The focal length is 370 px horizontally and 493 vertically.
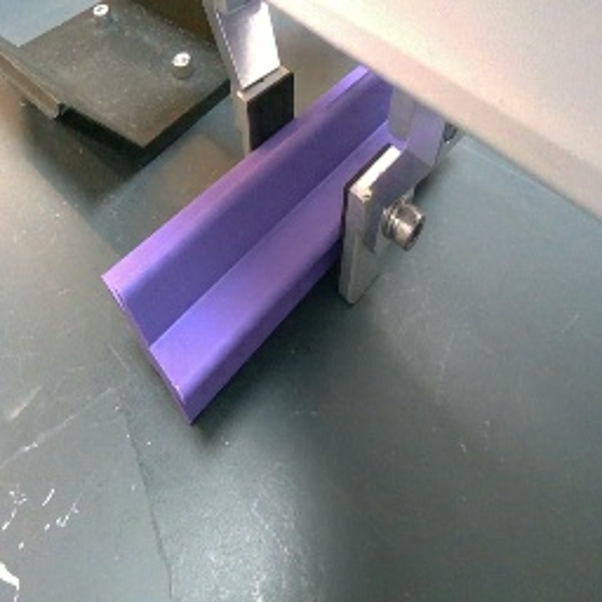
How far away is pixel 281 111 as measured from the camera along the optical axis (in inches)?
5.30

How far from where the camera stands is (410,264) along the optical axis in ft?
0.473

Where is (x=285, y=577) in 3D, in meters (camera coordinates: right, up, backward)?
(-0.002, -0.056, -0.098)

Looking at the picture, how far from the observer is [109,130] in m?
0.156

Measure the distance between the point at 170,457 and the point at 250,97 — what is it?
92 mm

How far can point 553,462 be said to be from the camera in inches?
4.30

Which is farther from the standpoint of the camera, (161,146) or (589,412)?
(161,146)

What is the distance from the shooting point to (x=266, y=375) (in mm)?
124

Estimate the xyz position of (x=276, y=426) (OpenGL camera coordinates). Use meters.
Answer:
(-0.006, -0.030, -0.116)

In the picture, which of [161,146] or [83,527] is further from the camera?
[161,146]

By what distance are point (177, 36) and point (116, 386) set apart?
167 millimetres

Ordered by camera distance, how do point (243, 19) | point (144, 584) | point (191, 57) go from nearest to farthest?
point (144, 584)
point (243, 19)
point (191, 57)

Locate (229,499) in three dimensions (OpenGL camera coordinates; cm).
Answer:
(-1.9, -4.4, -10.7)

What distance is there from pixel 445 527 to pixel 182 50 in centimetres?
21.6

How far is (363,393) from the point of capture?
0.121 meters

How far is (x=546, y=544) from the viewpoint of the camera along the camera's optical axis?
100mm

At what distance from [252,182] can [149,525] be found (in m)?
0.084

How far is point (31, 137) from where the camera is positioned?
18.7 cm

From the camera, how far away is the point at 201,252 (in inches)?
4.42

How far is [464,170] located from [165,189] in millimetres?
138

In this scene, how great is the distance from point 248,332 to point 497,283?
0.097 m

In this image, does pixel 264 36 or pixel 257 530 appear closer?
pixel 257 530

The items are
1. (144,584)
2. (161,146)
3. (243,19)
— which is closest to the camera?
(144,584)
